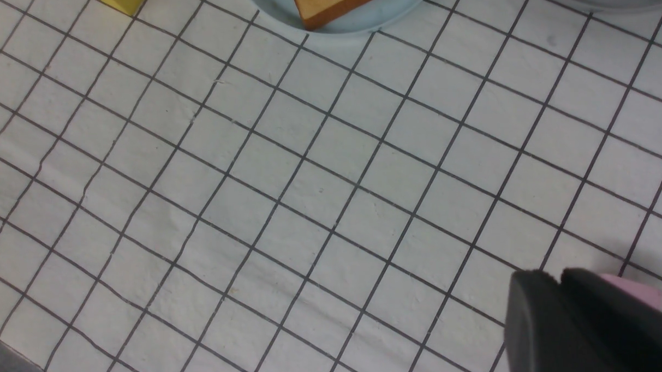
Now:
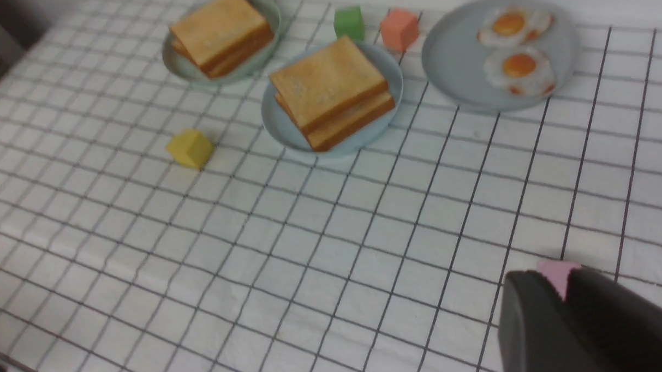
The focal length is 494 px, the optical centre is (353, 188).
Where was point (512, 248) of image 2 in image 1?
[564, 230]
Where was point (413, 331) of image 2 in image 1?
[410, 319]
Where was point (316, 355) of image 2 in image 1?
[279, 327]
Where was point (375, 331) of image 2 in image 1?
[360, 310]
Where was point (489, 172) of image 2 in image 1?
[558, 108]
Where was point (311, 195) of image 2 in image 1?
[293, 92]
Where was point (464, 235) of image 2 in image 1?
[502, 198]
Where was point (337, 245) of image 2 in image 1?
[322, 178]
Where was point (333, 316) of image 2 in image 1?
[306, 278]
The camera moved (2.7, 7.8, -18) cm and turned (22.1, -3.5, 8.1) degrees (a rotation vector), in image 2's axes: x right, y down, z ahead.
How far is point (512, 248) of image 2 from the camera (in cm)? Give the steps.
Match in image 1: (564, 230)
Lens distortion: small
Corrected for the turn = (564, 230) rotated by (-22.1, 3.5, -8.1) degrees = (645, 404)
Parallax in y = 404 - 248 = 156 px
Pixels from centre = 404 - 188 = 216 px
Depth = (focal length · move down - pixels from centre · move ahead) / parallax = (494 · 7.8 - 216 · (-18)) / 156 = (3853.2 - (-3888)) / 156 = 7741.2 / 156 = 49.6 cm
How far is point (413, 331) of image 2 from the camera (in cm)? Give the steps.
Match in image 1: (410, 319)
Lens distortion: small
Corrected for the turn = (410, 319) rotated by (-22.1, 3.5, -8.1) degrees = (494, 547)
Parallax in y = 547 - 331 = 216 px
Pixels from centre = 547 - 188 = 359 px
Depth = (focal length · move down - pixels from centre · move ahead) / parallax = (494 · 7.8 - 359 · (-18)) / 216 = (3853.2 - (-6462)) / 216 = 10315.2 / 216 = 47.8 cm
